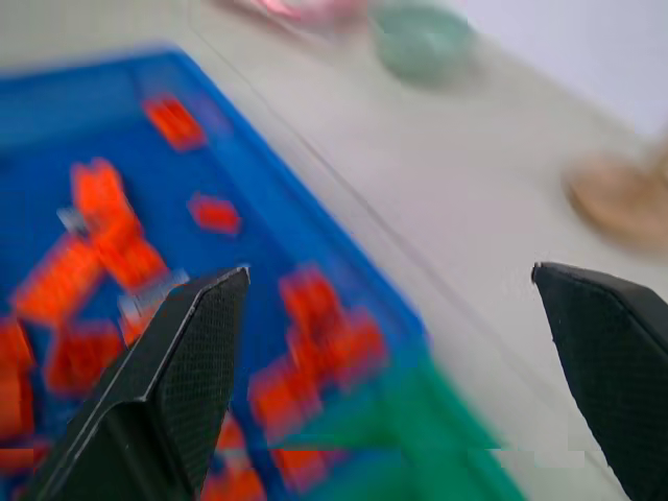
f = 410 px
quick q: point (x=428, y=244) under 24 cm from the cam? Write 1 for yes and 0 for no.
0
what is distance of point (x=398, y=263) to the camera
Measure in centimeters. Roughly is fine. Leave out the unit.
34
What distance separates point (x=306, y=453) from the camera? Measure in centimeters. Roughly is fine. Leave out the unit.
21
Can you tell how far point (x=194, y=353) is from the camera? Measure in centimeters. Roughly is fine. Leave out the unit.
7
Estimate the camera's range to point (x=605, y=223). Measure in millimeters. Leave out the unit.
391
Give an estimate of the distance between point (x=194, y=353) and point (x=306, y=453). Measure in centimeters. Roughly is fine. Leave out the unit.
17
